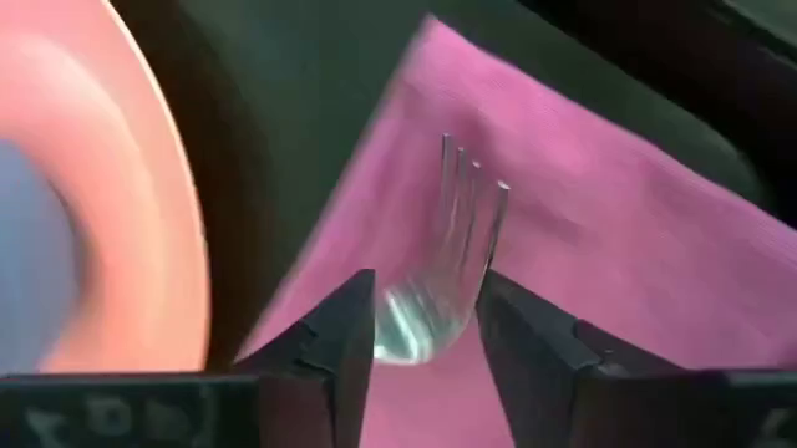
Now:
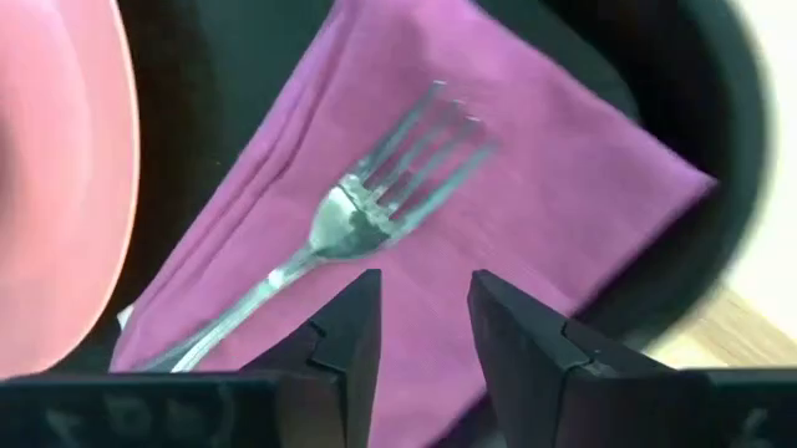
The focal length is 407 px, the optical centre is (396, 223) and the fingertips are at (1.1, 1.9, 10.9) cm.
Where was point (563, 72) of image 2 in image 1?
[655, 150]
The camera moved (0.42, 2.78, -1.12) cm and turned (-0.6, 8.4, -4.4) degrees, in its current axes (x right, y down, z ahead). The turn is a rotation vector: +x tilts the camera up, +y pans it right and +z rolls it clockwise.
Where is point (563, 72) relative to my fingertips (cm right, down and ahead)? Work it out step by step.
Match in image 1: (655, 150)
Lens distortion: small
Without the rotation = (655, 150) rotated by (0.6, -8.4, 4.4) degrees = (583, 168)
Disparity in y = 168 - 72 = 96 px
Pixels from centre = 168 - 223 = -55 px
Depth = (focal length * move down - pixels from centre * move ahead) / disparity = (407 * 2.78 - (-55) * (-1.12)) / 96 = (1131.46 - 61.6) / 96 = 1069.86 / 96 = 11.1 cm
Right of the camera = (x - centre x) * depth / focal length = (563 - 396) * 11.1 / 407 = 4.6 cm
Down from the camera = (y - centre y) * depth / focal length = (72 - 223) * 11.1 / 407 = -4.1 cm
Offset = (right, down, depth) - fingertips = (4.6, -4.1, 11.1) - (1.1, 1.9, 10.9) = (3.5, -6.0, 0.2) cm
If I closed now, would that point be between the fingertips? no
